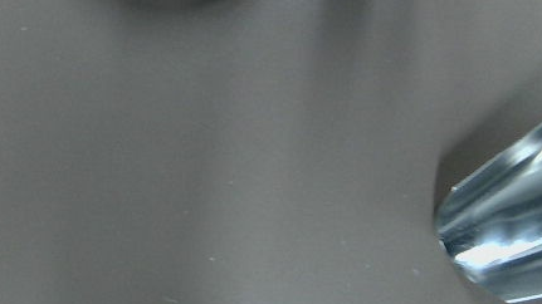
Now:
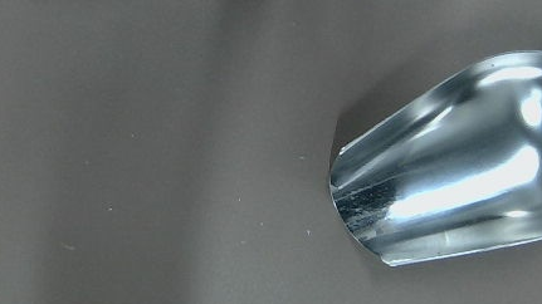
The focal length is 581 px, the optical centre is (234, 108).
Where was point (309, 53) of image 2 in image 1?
[406, 90]
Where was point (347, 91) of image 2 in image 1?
[446, 127]
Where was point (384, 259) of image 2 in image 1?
[500, 297]
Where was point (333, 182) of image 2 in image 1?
[442, 222]
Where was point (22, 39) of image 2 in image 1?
[113, 90]
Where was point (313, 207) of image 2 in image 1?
[418, 247]
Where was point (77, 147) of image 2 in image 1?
[175, 197]
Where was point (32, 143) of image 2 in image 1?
[128, 195]
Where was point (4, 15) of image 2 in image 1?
[94, 67]
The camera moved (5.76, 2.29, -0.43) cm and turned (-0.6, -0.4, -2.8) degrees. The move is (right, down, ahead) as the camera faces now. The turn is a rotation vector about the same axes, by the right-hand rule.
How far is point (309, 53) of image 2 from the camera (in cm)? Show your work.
In image 1: (406, 90)
Lens distortion: small
With the camera's turn undone = (406, 90) rotated by (0.6, 0.4, 2.8) degrees = (411, 92)
Disparity in x = 411 - 309 = 102 px
Pixels from centre = 411 - 234 = 177 px
Depth = (focal length × move right - pixels from centre × move ahead) / disparity = (581 × 5.76 - 177 × (-0.43)) / 102 = (3346.56 - (-76.11)) / 102 = 3422.67 / 102 = 33.6 cm
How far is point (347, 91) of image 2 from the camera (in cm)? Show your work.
In image 1: (446, 127)
Lens distortion: small
With the camera's turn undone = (446, 127) rotated by (0.6, 0.4, 2.8) degrees = (449, 131)
Disparity in x = 449 - 347 = 102 px
Pixels from centre = 449 - 234 = 215 px
Depth = (focal length × move right - pixels from centre × move ahead) / disparity = (581 × 5.76 - 215 × (-0.43)) / 102 = (3346.56 - (-92.45)) / 102 = 3439.01 / 102 = 33.7 cm
